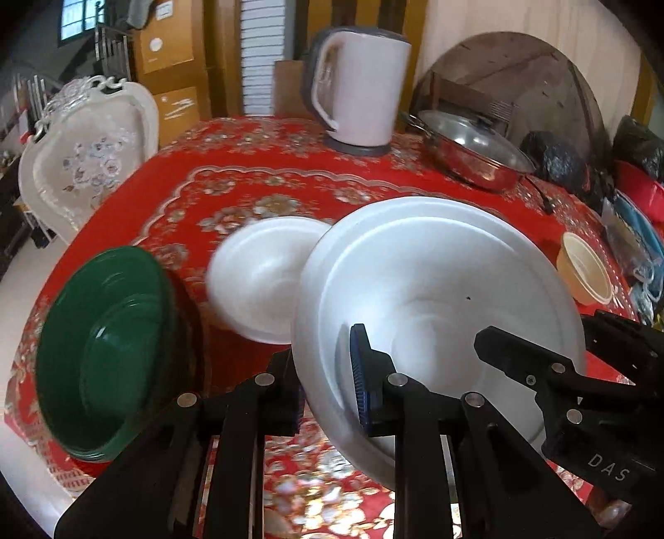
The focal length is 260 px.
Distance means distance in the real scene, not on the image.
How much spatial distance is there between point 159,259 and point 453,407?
31.5cm

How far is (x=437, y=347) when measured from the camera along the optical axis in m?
0.150

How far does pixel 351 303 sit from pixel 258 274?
0.133 m

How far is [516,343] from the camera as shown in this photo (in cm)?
9.0

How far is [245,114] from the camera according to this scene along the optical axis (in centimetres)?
93.0

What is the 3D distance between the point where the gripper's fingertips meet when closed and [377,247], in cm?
5.6

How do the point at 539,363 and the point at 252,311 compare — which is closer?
the point at 539,363

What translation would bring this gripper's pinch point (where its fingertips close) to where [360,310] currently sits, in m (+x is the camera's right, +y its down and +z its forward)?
(0.017, -0.013, 0.010)

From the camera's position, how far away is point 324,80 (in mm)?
341

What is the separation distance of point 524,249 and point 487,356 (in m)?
0.075

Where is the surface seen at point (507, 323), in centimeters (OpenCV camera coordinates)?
(11.9, 3.5, 13.8)

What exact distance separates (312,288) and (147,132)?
2.667 ft

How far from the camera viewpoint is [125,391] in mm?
158

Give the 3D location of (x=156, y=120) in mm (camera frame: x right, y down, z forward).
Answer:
(-520, -457, 538)

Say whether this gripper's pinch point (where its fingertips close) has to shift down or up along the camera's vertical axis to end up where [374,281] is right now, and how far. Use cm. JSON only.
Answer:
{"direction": "up", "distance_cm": 2.9}

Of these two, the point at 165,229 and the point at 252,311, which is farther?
the point at 165,229

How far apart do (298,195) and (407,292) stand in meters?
0.240

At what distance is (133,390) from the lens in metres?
0.160

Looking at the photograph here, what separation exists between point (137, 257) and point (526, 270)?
11.12 inches

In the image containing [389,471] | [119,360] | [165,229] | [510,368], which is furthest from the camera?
[165,229]

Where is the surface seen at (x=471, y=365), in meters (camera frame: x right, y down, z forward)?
(0.093, 0.061, 0.140)

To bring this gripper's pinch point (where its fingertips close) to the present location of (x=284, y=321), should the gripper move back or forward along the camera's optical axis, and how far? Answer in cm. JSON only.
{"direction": "forward", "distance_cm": 9.1}

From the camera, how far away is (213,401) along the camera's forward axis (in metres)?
0.070

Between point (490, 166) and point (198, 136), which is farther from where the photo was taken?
point (198, 136)

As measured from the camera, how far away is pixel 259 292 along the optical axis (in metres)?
0.234

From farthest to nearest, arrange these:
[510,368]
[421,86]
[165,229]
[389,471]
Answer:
1. [421,86]
2. [165,229]
3. [510,368]
4. [389,471]

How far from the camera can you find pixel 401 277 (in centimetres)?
15.5
